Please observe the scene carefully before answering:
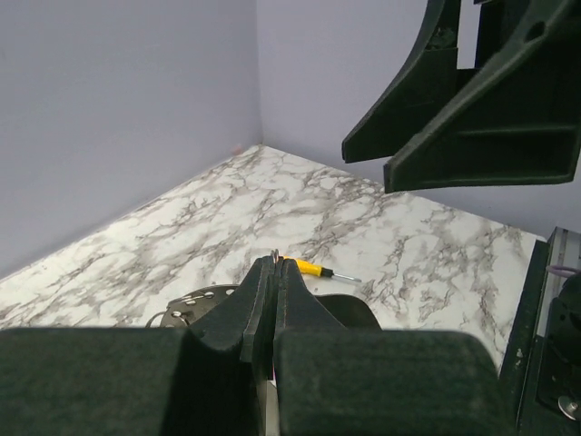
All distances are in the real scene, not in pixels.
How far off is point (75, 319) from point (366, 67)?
71.8 cm

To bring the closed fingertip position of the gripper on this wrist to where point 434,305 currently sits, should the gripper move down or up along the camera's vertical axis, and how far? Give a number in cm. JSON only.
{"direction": "down", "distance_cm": 11.0}

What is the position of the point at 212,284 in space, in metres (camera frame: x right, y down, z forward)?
(-0.132, 0.102, 0.580)

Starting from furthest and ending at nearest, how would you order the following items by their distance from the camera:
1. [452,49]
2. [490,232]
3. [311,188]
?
[311,188] > [490,232] > [452,49]

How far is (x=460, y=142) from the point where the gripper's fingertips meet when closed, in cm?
9.9

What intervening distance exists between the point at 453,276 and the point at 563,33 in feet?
1.689

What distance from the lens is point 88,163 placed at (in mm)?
647

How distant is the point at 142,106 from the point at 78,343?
758 millimetres

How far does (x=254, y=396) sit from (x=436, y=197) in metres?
0.801

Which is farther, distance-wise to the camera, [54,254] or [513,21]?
[54,254]

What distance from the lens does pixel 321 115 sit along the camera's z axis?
0.885 metres

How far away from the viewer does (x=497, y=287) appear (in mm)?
579

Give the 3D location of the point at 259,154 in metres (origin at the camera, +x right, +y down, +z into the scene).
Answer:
(-0.092, -0.181, 0.958)

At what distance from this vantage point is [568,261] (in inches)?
24.78

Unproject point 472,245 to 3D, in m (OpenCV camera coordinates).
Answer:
(0.334, 0.044, 0.661)

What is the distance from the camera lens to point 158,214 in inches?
29.02

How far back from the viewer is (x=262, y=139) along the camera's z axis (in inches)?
40.82

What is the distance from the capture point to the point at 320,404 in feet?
0.097

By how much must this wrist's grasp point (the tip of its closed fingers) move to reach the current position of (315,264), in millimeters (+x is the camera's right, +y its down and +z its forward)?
(45, 55, 470)

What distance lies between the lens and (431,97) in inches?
8.74

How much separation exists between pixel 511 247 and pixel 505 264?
0.059 metres

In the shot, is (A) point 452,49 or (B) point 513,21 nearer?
(B) point 513,21

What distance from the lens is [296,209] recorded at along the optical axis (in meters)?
0.754

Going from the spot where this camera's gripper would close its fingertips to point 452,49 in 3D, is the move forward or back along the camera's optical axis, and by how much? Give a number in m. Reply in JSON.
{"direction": "forward", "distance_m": 0.065}

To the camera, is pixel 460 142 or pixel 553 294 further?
pixel 553 294

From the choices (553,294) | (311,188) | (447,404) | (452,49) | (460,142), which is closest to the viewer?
(447,404)

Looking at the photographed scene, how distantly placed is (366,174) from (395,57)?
26.9 cm
